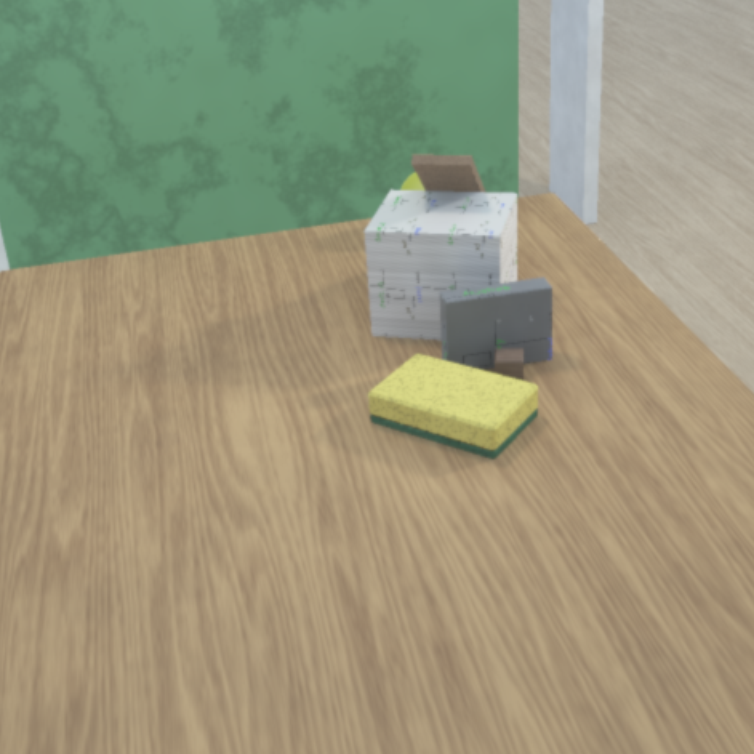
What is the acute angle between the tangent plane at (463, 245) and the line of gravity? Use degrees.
0
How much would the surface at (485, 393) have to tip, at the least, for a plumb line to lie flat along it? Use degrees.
90
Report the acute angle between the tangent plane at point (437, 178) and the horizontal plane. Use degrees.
42
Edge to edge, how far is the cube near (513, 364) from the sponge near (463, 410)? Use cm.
2
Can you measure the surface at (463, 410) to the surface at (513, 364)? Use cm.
8
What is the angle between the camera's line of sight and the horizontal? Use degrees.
30
